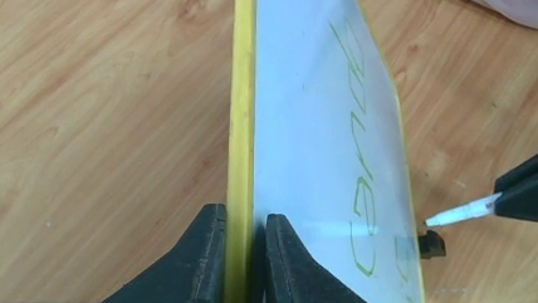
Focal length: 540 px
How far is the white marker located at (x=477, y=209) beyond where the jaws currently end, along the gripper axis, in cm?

10.3

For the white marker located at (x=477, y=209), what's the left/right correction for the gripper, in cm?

right by 13.5

